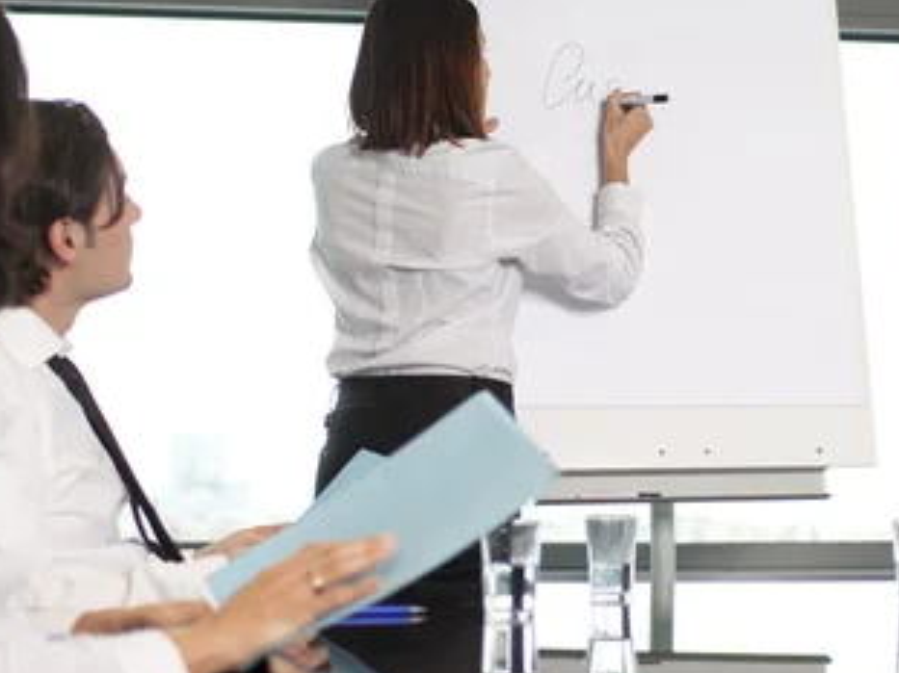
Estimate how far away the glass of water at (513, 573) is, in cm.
144.0
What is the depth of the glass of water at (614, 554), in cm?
151.8
